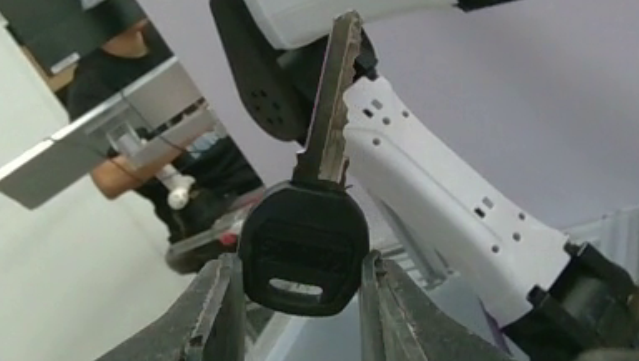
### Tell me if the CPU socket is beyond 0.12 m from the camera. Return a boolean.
I'd need a view that shows the CPU socket, and this one doesn't.

